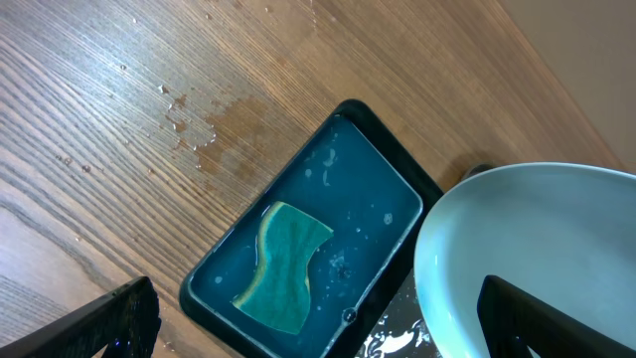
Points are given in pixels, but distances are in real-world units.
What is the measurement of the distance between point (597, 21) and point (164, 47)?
0.56 meters

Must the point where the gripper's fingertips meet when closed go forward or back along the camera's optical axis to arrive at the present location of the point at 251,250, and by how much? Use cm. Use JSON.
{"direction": "forward", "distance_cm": 23.8}

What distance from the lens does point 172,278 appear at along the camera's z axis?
0.30 metres

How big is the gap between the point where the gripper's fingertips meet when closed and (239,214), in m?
0.25

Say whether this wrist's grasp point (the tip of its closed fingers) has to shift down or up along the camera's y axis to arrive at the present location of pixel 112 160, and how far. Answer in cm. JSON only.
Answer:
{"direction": "up", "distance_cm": 5.1}

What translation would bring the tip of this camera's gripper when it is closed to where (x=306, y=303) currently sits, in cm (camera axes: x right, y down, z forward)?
(-1.3, 10.2, 25.7)

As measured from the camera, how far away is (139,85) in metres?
0.30

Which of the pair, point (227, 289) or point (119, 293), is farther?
point (227, 289)

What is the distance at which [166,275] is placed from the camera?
0.30 metres

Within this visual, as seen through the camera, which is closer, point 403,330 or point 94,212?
point 94,212

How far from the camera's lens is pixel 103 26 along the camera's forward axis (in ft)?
0.97

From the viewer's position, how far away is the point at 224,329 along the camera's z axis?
31.8 centimetres

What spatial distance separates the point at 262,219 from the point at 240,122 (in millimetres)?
104

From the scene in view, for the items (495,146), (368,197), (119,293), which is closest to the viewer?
(119,293)

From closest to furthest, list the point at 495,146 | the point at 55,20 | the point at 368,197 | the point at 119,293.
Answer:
the point at 119,293, the point at 55,20, the point at 368,197, the point at 495,146

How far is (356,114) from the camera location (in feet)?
1.27

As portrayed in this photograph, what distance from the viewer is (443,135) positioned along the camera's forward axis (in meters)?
0.44

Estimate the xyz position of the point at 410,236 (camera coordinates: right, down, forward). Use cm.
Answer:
(11.5, 7.1, 40.6)

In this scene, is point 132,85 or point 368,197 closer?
point 132,85

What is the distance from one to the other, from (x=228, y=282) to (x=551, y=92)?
1.905 ft

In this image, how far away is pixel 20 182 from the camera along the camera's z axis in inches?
10.46

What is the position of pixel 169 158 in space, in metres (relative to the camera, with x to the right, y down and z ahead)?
(-0.144, -0.020, 0.310)

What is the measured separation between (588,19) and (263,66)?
1.523 feet

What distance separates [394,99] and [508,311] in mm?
364

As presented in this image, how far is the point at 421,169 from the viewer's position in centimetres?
41.7

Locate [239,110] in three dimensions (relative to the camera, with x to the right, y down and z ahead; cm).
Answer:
(-8.3, -7.2, 33.9)

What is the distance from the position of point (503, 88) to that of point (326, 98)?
0.30 m
